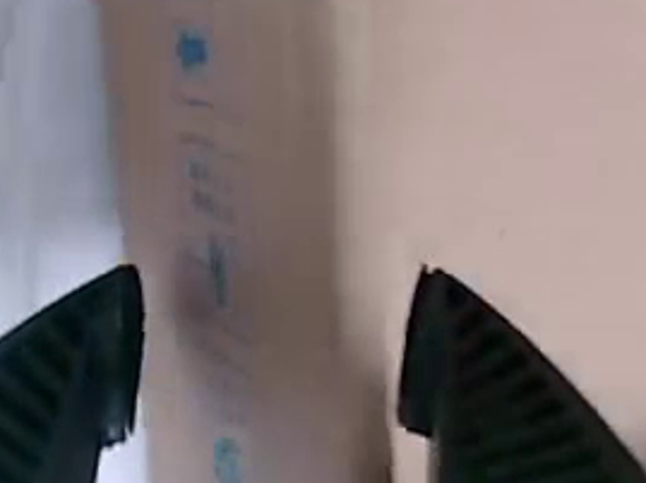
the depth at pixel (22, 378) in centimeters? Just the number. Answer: 11.2
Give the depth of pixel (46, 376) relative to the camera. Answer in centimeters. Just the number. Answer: 11.4
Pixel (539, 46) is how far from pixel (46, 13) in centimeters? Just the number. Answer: 9.9
